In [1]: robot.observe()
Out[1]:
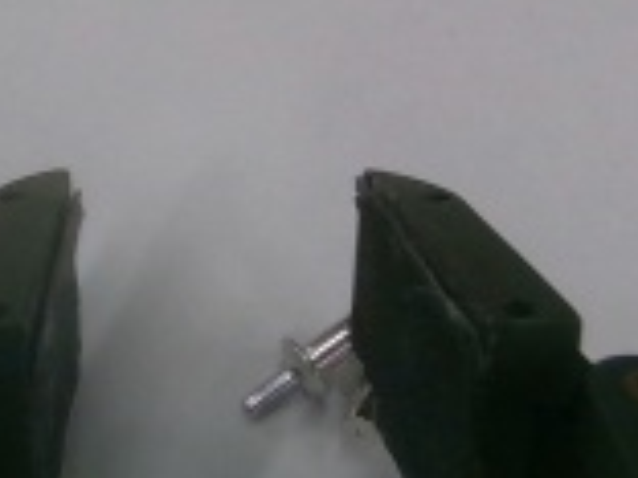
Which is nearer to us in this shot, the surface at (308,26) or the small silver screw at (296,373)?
The small silver screw at (296,373)
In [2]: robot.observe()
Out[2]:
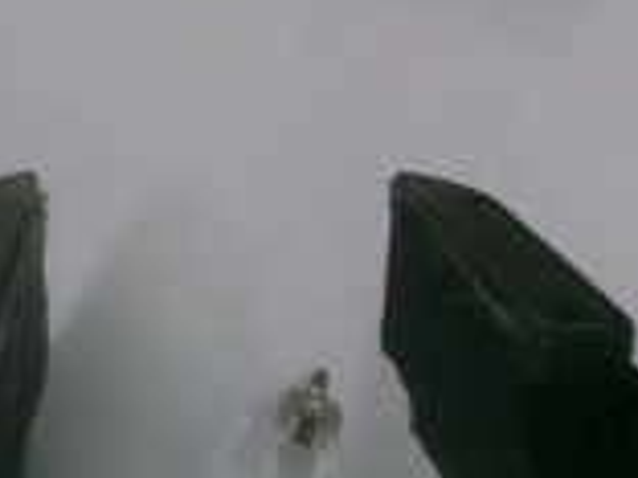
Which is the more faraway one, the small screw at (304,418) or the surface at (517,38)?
The surface at (517,38)
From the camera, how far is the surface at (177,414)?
126 millimetres
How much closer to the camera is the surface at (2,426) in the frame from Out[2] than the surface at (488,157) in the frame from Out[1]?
81 millimetres
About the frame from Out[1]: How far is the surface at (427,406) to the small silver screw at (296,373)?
41 millimetres
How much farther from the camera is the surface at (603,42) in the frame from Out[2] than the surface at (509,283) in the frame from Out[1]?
143 millimetres
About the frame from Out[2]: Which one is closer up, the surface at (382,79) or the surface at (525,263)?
The surface at (525,263)
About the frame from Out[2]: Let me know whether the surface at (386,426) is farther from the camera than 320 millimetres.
No
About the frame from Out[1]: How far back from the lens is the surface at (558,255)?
147 millimetres
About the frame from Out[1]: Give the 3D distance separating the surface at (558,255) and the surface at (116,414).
74 millimetres
